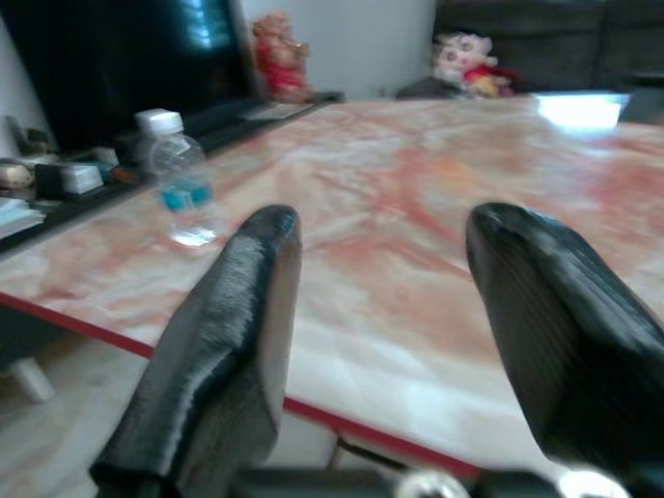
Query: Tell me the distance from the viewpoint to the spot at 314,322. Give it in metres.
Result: About 0.316 metres.
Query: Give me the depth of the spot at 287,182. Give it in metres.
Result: About 0.599 metres.
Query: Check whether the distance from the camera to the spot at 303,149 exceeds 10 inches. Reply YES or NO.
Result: YES.
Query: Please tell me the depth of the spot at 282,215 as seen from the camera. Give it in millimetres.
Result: About 87 millimetres.
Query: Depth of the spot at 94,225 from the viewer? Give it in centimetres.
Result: About 55.3 centimetres.
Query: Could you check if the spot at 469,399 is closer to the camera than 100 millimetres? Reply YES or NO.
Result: NO.
